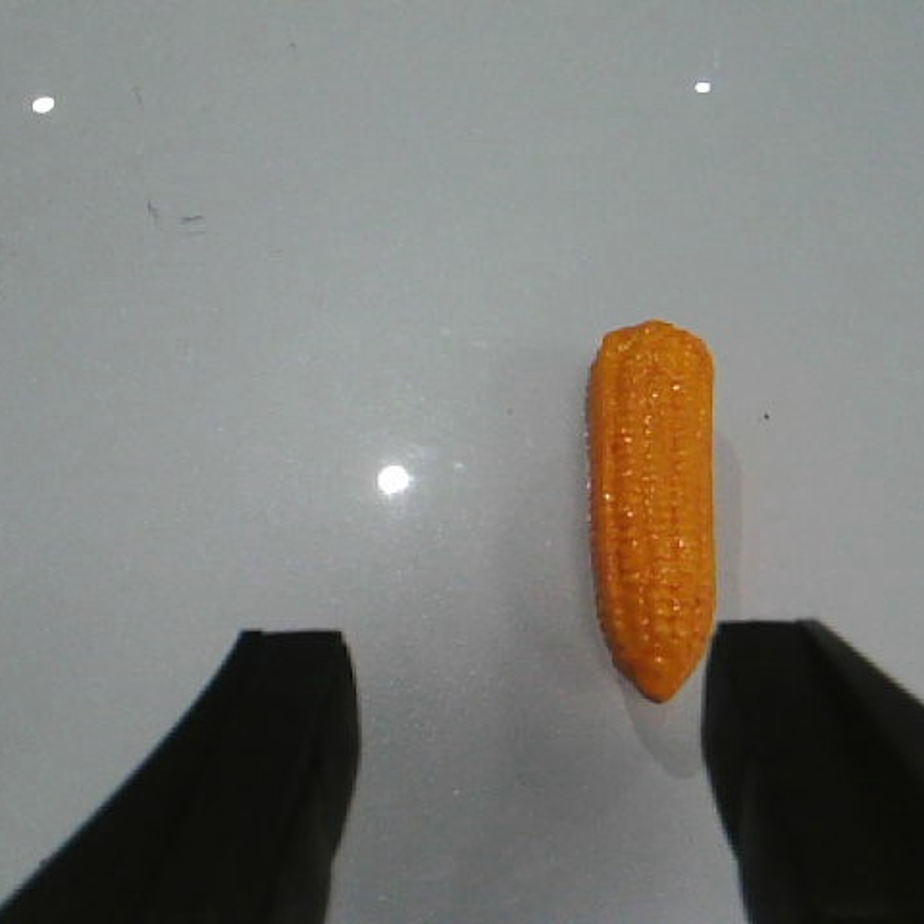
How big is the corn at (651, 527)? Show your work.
Real size ≈ 13.2 cm
Opposite edges: (649, 322), (654, 699)
Apparent size = √((654 − 649)² + (699 − 322)²) = 377 px
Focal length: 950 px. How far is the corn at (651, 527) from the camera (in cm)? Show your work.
Distance from the camera = focal length × real size ÷ apparent size = 950 × 13.2 ÷ 377 = 33.3 cm
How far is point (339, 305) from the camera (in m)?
0.411
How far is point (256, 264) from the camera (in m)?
0.427
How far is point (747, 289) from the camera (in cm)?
39.9
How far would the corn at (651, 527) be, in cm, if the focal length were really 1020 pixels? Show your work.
Distance from the camera = focal length × real size ÷ apparent size = 1020 × 13.2 ÷ 377 = 35.7 cm
